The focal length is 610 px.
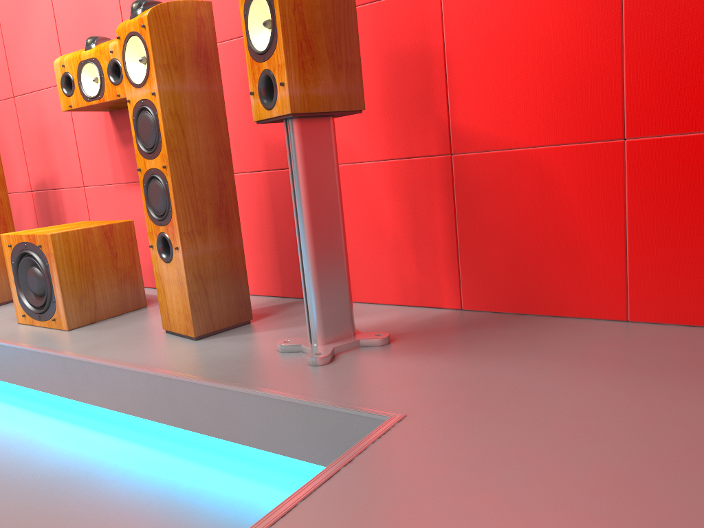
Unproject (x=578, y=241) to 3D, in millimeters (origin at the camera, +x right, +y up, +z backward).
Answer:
(643, 63, -1731)

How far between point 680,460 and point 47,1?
317cm

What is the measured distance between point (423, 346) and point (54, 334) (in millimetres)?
1370

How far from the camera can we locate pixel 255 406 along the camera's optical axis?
4.79 ft

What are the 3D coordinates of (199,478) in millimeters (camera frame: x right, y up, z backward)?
(-393, -554, -1572)

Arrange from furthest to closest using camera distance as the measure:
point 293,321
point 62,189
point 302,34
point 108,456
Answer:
point 62,189, point 293,321, point 108,456, point 302,34

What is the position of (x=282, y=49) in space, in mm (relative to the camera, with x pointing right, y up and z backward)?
(-166, 513, -1461)

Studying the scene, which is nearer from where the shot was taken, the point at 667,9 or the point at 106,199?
the point at 667,9

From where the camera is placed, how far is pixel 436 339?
5.60ft

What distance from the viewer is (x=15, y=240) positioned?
2.30 metres

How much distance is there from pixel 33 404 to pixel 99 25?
65.1 inches

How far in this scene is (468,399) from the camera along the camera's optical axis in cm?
129

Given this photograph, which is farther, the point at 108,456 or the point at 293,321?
the point at 293,321

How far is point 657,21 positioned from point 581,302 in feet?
2.49

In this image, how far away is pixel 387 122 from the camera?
2.00 meters

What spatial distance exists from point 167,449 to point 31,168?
86.3 inches

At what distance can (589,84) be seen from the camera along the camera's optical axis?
163 cm

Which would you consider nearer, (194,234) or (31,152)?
(194,234)

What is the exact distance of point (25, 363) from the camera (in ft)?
6.80

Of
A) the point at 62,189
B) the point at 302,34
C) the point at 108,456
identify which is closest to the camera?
the point at 302,34

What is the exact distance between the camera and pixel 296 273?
236 cm

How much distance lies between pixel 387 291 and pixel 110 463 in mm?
1019

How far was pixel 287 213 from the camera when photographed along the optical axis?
232 cm
